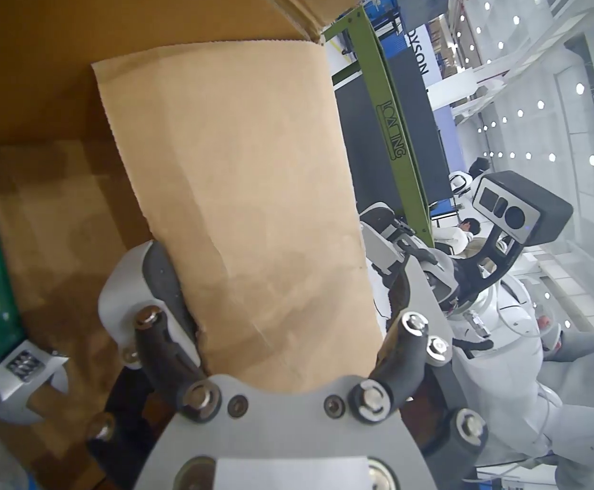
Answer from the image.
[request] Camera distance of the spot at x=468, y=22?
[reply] around 425.5 cm
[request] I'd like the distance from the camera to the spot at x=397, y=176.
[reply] around 68.3 cm
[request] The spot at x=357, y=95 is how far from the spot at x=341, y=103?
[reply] around 11.0 cm
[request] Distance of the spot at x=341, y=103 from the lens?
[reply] around 119.1 cm
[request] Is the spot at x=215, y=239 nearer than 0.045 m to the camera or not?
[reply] no
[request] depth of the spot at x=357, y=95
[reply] around 110.2 cm
